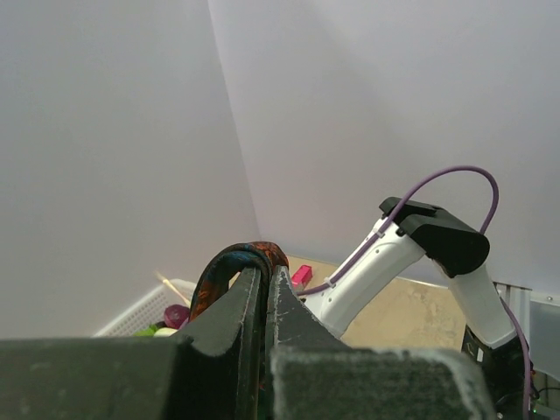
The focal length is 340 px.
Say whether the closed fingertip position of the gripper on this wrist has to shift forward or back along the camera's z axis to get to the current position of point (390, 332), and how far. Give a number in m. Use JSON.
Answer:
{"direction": "back", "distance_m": 0.070}

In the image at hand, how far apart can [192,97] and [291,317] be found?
94.0cm

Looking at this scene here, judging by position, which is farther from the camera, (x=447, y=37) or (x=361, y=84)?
(x=361, y=84)

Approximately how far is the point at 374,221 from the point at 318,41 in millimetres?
497

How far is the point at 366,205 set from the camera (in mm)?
967

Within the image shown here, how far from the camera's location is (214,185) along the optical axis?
1.040 m

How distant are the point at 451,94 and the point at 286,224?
0.640 meters

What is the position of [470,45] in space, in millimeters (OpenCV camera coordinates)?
(364, -330, 664)

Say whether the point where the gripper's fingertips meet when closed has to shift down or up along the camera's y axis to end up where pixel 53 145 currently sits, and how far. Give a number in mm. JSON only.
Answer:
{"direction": "up", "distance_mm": 156}

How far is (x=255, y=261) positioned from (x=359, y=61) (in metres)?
0.774

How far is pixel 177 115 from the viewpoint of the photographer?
0.891 m

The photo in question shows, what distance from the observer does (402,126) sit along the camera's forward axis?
810mm

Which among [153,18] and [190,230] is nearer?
[153,18]

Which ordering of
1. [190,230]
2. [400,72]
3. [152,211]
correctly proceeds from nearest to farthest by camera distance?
1. [400,72]
2. [152,211]
3. [190,230]

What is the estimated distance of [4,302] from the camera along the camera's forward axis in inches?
24.48

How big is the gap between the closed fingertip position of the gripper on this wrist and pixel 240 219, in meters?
1.022

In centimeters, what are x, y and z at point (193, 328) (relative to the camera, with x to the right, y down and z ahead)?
(-2.1, 2.6, 7.6)

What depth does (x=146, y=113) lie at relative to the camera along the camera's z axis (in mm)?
816

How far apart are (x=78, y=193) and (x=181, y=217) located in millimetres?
285

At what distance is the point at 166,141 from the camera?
0.875m

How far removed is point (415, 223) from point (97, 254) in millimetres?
679

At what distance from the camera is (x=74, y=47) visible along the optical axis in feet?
2.185

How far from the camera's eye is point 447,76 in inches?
27.98

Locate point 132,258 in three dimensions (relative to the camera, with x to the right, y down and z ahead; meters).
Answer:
(-0.376, 0.112, 0.834)

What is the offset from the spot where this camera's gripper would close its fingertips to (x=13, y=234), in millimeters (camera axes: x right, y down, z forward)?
(-492, 16, 472)

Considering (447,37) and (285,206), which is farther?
(285,206)

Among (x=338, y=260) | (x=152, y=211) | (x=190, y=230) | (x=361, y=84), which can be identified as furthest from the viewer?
(x=338, y=260)
